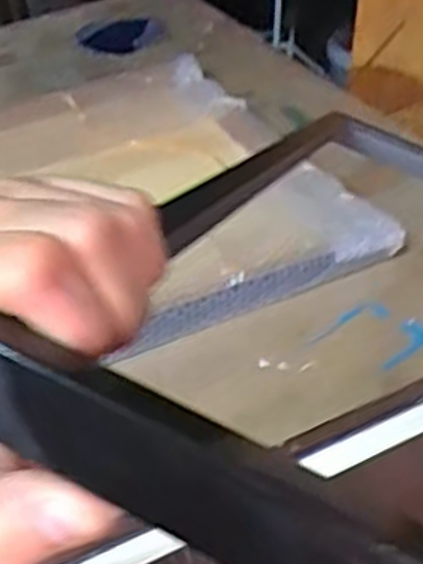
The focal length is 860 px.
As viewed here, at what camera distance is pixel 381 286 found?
107.9 cm

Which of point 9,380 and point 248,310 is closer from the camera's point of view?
point 9,380

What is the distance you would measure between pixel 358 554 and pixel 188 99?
128.0cm

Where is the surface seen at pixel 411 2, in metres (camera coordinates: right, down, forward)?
(0.362, -0.512, 1.694)

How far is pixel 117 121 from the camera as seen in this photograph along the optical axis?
1362mm

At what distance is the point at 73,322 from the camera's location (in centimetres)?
19.1

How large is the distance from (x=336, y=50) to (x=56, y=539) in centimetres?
261.1

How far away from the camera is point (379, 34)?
1.749m

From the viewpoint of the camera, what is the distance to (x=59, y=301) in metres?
0.188

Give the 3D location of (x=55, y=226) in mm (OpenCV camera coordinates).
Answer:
(-36, -13, 197)

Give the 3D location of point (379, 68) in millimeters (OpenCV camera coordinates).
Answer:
(322, -413, 1780)

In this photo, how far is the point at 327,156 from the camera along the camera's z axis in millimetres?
1230

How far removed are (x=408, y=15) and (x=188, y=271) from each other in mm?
954

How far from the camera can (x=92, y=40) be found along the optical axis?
1.685 meters

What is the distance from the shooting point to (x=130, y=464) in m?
0.176

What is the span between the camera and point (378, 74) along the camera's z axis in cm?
177.4

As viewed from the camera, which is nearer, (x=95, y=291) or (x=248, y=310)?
(x=95, y=291)

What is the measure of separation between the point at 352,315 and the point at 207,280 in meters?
0.180

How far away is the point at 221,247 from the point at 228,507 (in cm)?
91.4

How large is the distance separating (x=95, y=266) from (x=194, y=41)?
59.01 inches
